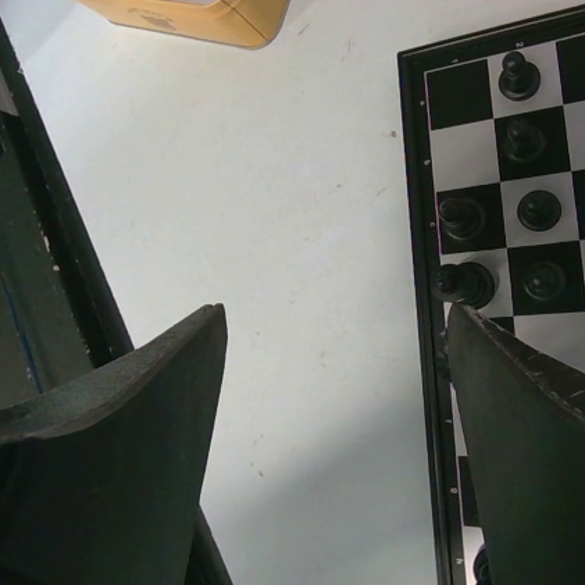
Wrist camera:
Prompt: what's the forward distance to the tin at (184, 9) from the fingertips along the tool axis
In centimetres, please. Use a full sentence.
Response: Projected onto the approach axis, the distance from the fingertips to the tin at (184, 9) comes to 25.9 centimeters.

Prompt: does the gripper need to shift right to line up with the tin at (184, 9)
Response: no

